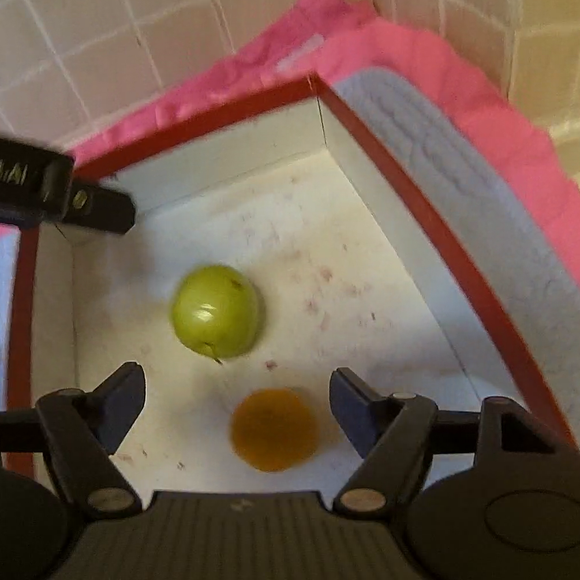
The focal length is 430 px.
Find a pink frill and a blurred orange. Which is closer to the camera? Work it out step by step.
Pink frill: at (555, 184), depth ≈ 23.5 cm
Blurred orange: at (273, 430), depth ≈ 18.9 cm
Compare the depths: 18.9 < 23.5
Closer to the camera: blurred orange
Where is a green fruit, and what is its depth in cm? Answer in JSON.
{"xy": [216, 311], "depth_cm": 22.9}
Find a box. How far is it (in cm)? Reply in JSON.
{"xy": [440, 231], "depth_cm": 20.9}
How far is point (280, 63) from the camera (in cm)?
38.6
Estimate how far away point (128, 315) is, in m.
0.285
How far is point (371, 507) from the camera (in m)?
0.054
